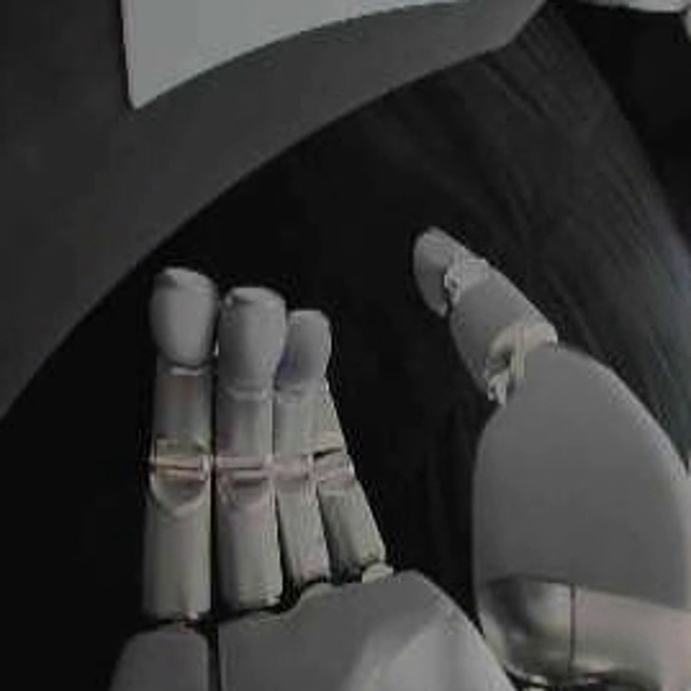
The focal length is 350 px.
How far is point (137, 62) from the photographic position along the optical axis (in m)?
0.134

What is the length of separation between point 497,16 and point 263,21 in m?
0.454

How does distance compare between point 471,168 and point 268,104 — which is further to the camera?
point 471,168

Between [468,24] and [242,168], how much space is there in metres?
0.359

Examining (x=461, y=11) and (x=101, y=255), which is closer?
(x=101, y=255)

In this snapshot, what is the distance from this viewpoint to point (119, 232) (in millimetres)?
213

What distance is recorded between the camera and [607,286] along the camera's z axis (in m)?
0.939

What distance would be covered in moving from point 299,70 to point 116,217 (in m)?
0.162

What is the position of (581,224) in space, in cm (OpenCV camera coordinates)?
(74.7, -32.8, 92.4)

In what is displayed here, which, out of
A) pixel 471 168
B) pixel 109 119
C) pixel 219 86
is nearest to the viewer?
pixel 109 119

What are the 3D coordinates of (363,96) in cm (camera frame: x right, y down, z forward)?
(1.5, -22.3, 35.2)

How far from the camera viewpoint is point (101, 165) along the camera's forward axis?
166 mm

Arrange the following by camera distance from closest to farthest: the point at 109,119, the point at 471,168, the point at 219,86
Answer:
the point at 109,119, the point at 219,86, the point at 471,168

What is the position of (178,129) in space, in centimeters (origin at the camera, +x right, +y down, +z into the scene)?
(-11.1, -11.3, 20.0)

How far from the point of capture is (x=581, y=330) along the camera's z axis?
0.871 metres

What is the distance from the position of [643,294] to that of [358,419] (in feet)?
4.027

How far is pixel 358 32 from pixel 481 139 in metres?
0.697

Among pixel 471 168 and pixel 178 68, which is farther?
pixel 471 168

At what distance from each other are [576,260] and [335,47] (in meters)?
0.955

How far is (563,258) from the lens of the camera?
87.5 centimetres

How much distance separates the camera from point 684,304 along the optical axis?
3.864 feet

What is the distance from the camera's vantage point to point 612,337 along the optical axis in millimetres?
923

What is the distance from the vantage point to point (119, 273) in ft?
0.771
